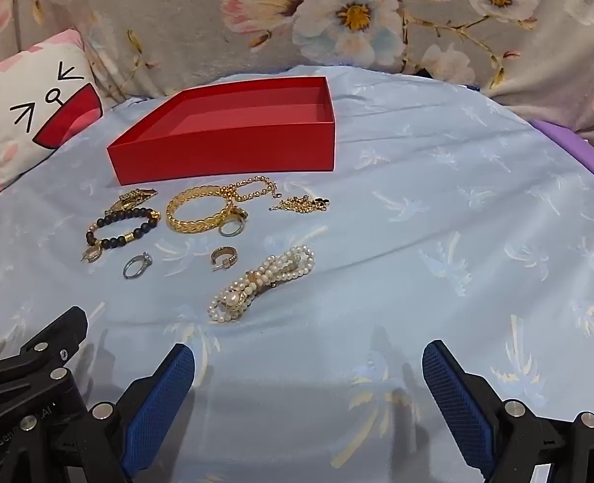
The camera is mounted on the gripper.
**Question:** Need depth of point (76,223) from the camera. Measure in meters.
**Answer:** around 0.252 m

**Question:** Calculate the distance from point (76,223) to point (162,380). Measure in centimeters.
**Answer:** around 25.8 cm

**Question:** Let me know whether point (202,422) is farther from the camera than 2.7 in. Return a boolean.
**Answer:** true

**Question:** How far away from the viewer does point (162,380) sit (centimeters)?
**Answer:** around 8.3 cm

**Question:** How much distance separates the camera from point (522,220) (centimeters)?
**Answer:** around 21.5 cm

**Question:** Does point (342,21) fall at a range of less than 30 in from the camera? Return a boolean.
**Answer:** true

